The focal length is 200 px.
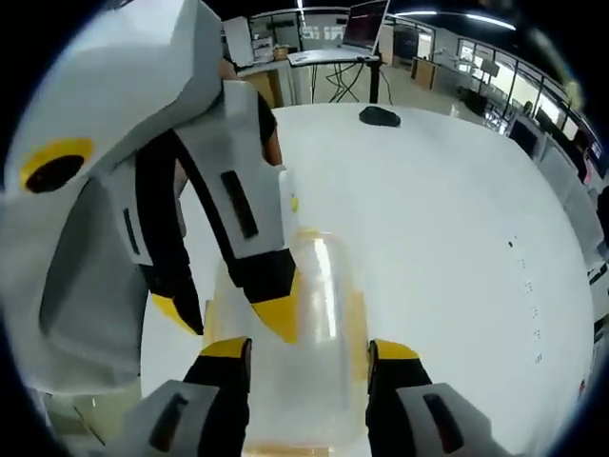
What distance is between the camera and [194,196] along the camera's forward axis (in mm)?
320

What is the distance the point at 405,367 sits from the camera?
2.68 inches

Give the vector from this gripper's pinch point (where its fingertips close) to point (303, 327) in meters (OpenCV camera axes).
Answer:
(-0.014, 0.033, 0.068)

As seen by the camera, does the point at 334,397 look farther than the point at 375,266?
No

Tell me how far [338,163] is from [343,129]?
0.134 m

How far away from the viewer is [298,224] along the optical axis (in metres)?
0.262

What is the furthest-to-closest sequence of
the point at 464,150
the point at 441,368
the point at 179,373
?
the point at 464,150, the point at 179,373, the point at 441,368

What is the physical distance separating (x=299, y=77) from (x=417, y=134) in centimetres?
167.4

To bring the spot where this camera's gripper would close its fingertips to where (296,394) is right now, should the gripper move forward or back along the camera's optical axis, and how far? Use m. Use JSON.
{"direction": "forward", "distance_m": 0.032}

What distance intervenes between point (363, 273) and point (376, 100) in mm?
811

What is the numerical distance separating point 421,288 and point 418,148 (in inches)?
11.95

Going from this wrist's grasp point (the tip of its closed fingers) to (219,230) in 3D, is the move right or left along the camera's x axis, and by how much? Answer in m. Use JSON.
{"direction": "left", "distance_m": 0.046}

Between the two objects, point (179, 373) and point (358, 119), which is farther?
point (358, 119)

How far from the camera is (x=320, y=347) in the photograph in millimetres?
183

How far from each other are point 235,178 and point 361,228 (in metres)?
0.207

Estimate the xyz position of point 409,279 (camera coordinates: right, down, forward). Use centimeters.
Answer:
(12.1, 4.2, 20.9)

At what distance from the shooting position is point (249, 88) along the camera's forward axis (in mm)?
50

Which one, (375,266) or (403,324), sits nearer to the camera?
(403,324)

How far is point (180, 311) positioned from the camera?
0.104m

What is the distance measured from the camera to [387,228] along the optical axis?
24.5cm

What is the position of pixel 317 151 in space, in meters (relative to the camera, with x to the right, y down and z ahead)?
(0.021, -0.169, 0.343)

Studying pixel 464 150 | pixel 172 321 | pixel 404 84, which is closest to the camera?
pixel 172 321

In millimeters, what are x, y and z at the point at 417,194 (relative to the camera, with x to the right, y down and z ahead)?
(174, -76, 271)

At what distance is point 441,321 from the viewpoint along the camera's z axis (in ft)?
0.583

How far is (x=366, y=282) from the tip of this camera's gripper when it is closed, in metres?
0.104

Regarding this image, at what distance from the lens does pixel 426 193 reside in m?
0.271

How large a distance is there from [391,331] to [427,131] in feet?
1.545
